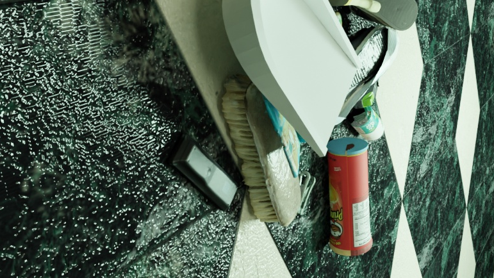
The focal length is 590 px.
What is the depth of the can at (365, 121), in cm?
123.8
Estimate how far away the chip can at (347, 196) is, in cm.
115.4
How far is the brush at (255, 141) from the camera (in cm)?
89.8
